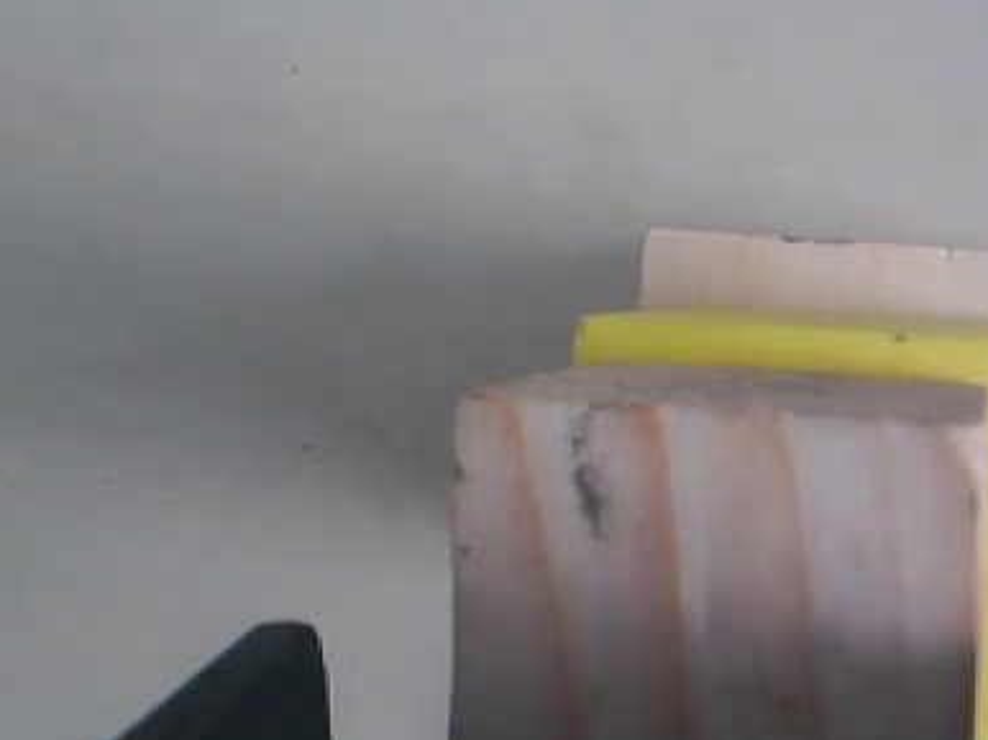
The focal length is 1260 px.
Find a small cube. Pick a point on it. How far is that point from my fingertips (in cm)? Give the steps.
Where the fingertips would meet: at (663, 713), depth: about 12.0 cm
Small cube: at (720, 562), depth: about 11.7 cm
Ahead = object depth - fingertip depth = 11.7 - 12.0 = -0.3 cm
Right of the fingertips: about 0.5 cm
Down from the fingertips: about -1.5 cm
Distance = sqrt(ahead^2 + right^2 + down^2) = sqrt((-0.3)^2 + 0.5^2 + (-1.5)^2) = 1.6 cm
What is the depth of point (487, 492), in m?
0.125
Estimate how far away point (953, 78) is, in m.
0.296
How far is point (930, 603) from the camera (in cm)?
11.2
